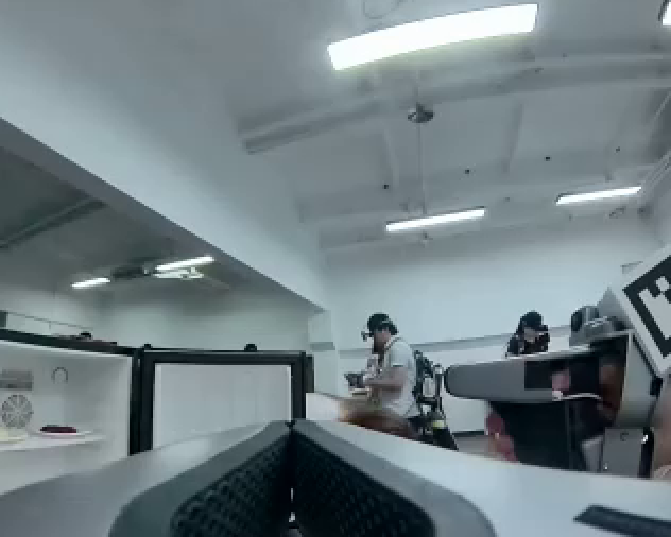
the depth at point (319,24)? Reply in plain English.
The range from the camera to point (319,24) is 221 cm.
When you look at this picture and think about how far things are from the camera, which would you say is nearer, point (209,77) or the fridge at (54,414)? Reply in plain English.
From the camera's viewpoint, the closer of point (209,77) and the fridge at (54,414) is the fridge at (54,414).
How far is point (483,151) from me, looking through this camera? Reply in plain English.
The image puts point (483,151) at a depth of 378 cm.
